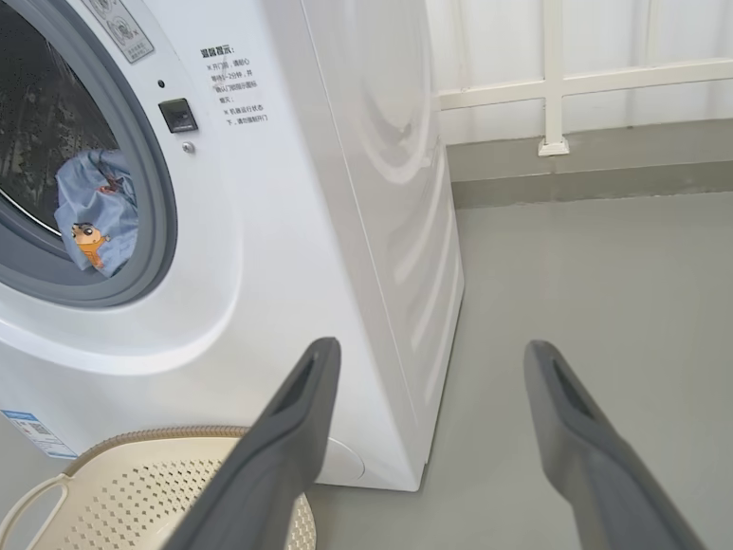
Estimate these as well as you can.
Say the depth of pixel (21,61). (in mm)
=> About 600 millimetres.
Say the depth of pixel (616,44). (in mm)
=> About 957 millimetres.
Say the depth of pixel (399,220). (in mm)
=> About 472 millimetres.
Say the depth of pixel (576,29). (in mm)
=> About 965 millimetres.
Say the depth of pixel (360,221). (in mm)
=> About 380 millimetres.
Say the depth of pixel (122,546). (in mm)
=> About 566 millimetres.
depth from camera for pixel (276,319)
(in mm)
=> About 405 millimetres.
